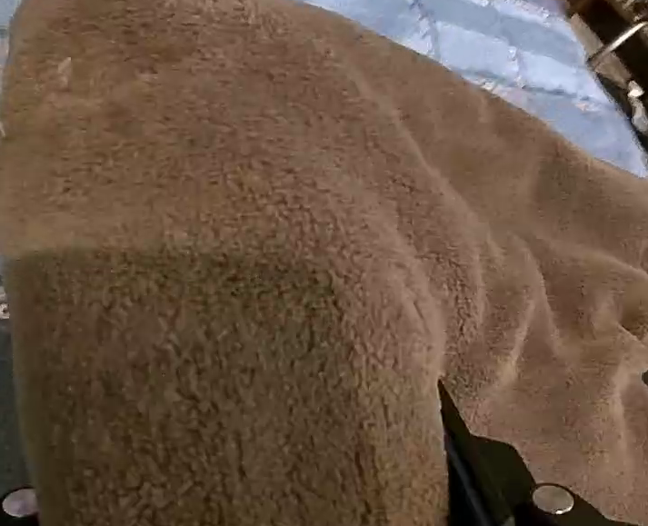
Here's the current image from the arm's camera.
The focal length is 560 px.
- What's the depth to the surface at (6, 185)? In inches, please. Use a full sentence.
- Looking through the camera, the surface at (6, 185) is about 3.2 inches away.
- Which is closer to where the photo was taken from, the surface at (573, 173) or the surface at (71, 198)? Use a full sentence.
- Between the surface at (573, 173) and the surface at (71, 198), the one more in the foreground is the surface at (71, 198).
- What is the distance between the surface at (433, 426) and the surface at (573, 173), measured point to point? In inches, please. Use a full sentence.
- Between the surface at (433, 426) and the surface at (573, 173), the distance is 5.6 inches.
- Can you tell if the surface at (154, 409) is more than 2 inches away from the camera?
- Yes.
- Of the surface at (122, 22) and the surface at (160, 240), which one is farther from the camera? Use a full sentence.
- For the surface at (160, 240) versus the surface at (122, 22), the deeper object is the surface at (122, 22).
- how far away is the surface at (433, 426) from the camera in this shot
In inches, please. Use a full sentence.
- The estimated depth of the surface at (433, 426) from the camera is 3.5 inches.
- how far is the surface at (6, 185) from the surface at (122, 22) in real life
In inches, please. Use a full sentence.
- A string stretched from the surface at (122, 22) to the surface at (6, 185) would measure 1.6 inches.
